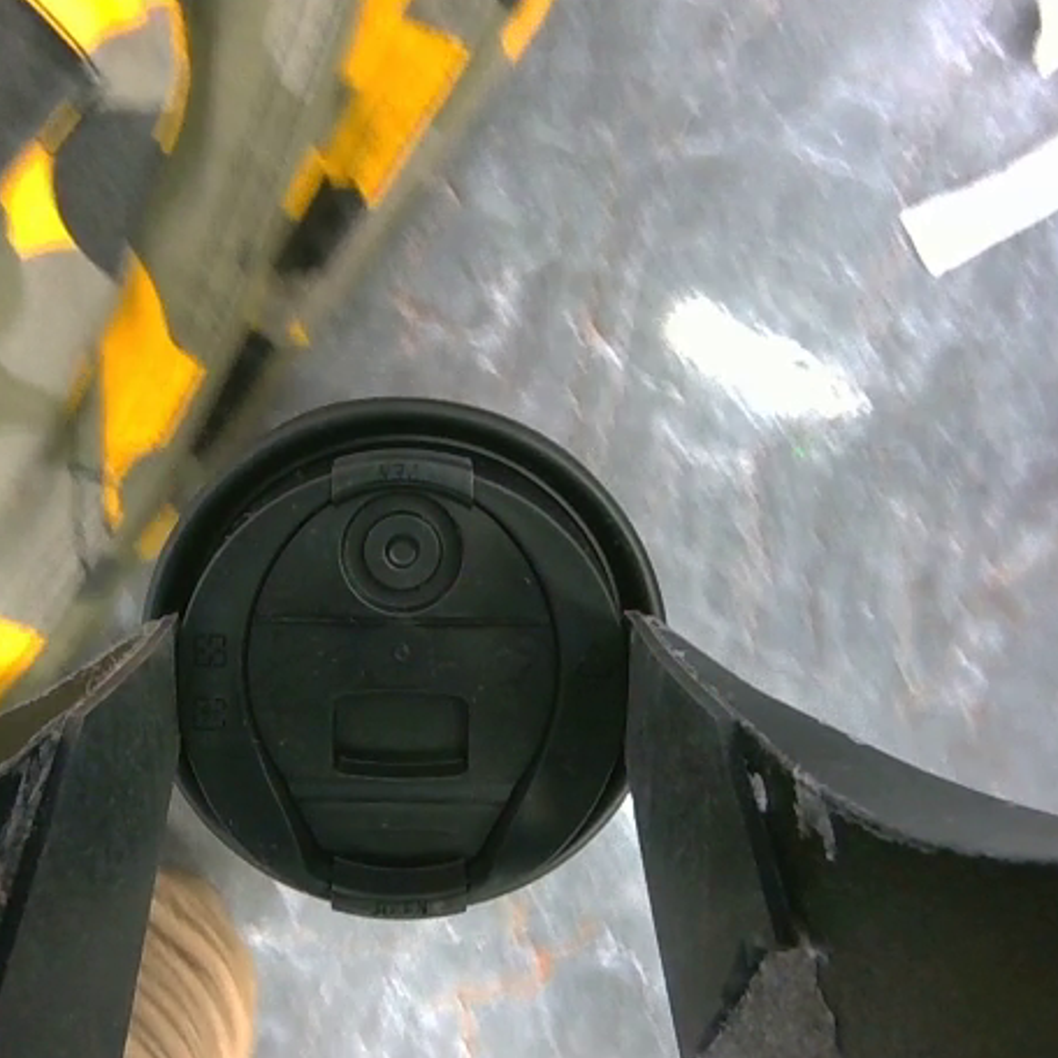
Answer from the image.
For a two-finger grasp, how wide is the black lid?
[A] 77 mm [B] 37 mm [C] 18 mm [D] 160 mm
A
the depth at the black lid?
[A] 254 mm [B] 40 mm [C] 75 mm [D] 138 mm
D
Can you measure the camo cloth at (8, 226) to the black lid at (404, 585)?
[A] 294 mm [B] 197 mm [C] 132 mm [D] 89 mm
C
